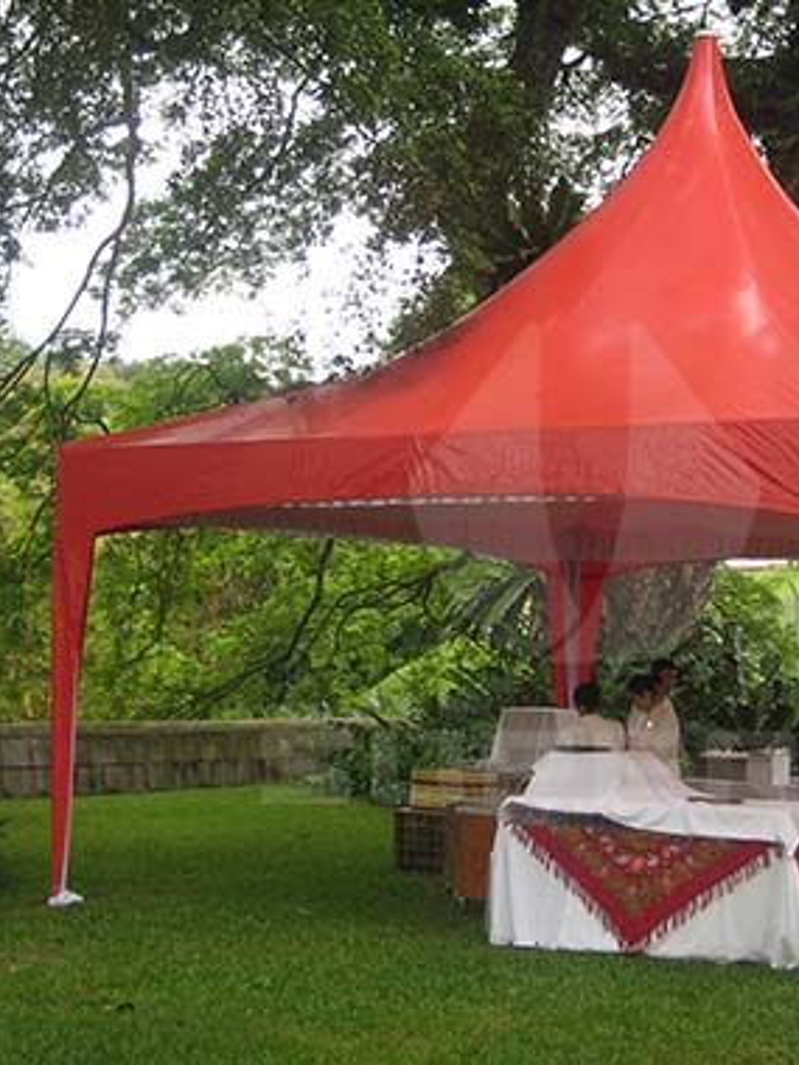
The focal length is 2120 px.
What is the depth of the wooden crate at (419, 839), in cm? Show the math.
Edges: (419, 807), (419, 873)
Physical size ≈ 38.3 cm
Apparent size = 873 − 807 = 66 px
Distance from the camera = focal length × physical size ÷ apparent size = 2120 × 38.3 ÷ 66 = 1230.2 cm
